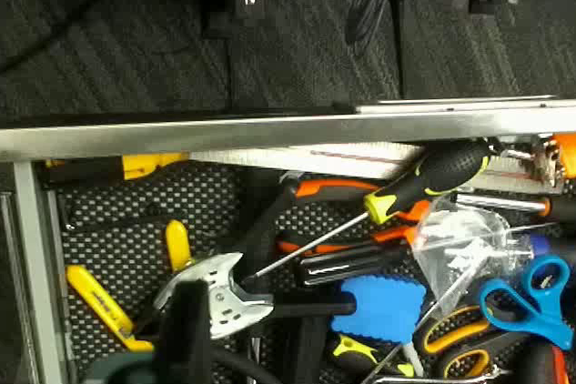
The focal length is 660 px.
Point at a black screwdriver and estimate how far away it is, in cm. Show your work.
Position in the image: (453, 161)
Edge pixels: (242, 282), (489, 141)
Size in the image = √((489 - 242)² + (282 - 141)²) = 284 px
Actual size ≈ 20.1 cm
Distance from the camera = focal length · actual size / size in the image = 660 · 20.1 / 284 = 46.7 cm
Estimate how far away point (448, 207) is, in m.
0.499
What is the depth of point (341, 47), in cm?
125.3
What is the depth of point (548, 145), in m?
0.506
